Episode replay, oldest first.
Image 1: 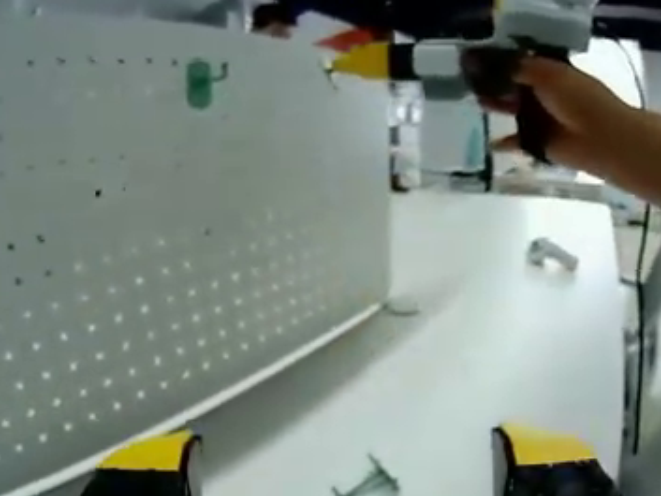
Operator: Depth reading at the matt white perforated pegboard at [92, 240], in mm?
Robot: 269
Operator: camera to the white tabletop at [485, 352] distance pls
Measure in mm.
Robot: 458
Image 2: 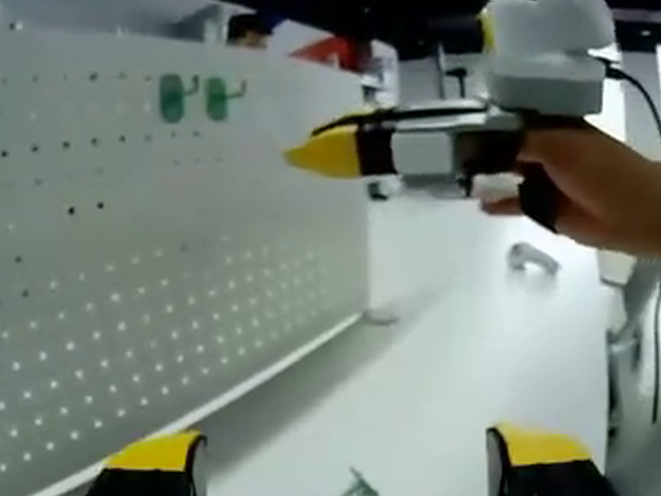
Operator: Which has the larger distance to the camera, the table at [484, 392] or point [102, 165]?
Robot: table at [484, 392]
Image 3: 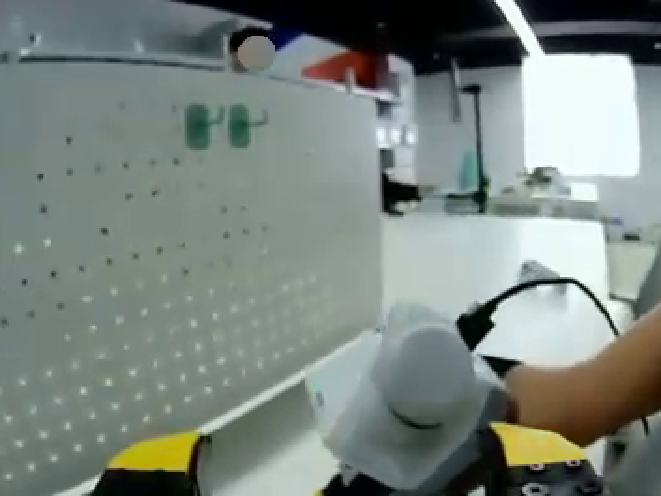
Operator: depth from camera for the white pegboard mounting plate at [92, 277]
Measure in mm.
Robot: 286
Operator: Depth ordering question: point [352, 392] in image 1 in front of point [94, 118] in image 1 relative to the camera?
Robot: no
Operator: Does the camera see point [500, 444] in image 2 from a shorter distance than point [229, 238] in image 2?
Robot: yes
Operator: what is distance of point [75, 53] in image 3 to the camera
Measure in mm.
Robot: 1679
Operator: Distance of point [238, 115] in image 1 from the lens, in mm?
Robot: 361
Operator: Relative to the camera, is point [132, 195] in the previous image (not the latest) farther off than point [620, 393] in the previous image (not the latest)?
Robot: no
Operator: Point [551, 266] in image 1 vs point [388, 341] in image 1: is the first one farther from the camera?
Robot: yes
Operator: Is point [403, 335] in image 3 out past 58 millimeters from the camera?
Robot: yes
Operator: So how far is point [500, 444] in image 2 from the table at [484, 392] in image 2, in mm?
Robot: 340
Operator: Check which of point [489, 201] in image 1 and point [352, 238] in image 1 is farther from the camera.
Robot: point [489, 201] in image 1
